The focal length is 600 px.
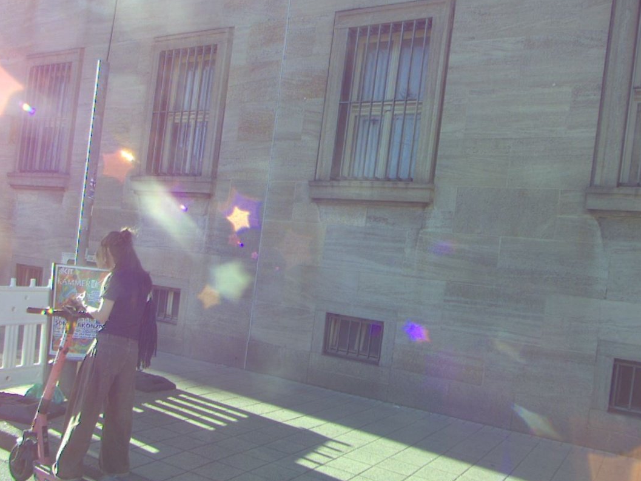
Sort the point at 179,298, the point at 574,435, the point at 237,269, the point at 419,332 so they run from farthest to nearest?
the point at 179,298, the point at 237,269, the point at 419,332, the point at 574,435

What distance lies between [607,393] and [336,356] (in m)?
3.20

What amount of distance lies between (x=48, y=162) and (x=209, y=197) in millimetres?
4381

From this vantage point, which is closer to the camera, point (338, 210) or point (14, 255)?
point (338, 210)

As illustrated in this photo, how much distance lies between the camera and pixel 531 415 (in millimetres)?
6360

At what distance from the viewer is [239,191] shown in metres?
8.64

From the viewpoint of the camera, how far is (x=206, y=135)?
913 centimetres

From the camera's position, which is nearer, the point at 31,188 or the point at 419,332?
the point at 419,332

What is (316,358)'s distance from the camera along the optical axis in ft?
25.3

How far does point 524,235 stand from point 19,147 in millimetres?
9325

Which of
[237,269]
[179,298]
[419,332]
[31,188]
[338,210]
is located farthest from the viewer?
[31,188]

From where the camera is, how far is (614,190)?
243 inches

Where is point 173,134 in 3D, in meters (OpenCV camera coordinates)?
(-2.30, -1.59, 9.42)

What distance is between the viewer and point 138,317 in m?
3.89

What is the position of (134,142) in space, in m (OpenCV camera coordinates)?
(-3.06, -1.54, 9.84)

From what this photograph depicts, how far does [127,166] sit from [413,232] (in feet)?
16.7

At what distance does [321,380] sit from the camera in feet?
25.1

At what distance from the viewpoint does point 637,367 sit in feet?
19.9

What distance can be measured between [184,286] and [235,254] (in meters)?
1.05

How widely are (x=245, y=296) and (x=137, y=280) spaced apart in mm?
4585

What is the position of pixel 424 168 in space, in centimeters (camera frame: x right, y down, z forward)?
(124, -81, 729)

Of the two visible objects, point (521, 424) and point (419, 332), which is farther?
point (419, 332)

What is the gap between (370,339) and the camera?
25.0ft
